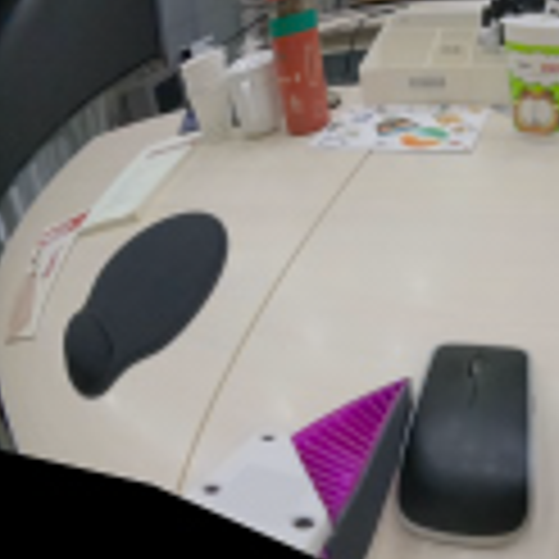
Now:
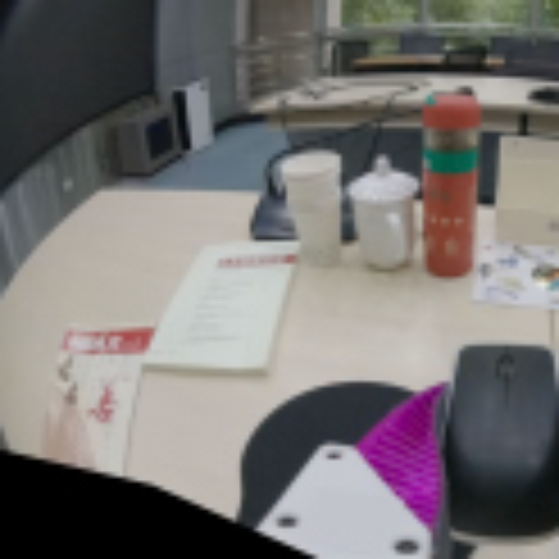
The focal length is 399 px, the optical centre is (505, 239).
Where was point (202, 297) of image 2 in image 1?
[126, 179]
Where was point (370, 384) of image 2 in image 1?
[189, 213]
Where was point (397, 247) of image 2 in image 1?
[251, 110]
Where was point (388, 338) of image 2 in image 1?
[223, 182]
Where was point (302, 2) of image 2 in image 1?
out of view
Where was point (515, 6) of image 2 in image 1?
out of view
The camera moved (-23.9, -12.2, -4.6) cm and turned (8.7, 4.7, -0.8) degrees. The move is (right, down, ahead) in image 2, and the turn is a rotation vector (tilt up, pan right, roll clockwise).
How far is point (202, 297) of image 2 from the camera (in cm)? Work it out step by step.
Same point in image 1: (126, 179)
Lens distortion: too large to triangulate
Depth ≈ 40.0 cm
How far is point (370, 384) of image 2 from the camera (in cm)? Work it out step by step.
Same point in image 1: (189, 213)
Lens distortion: too large to triangulate
Depth ≈ 34.4 cm
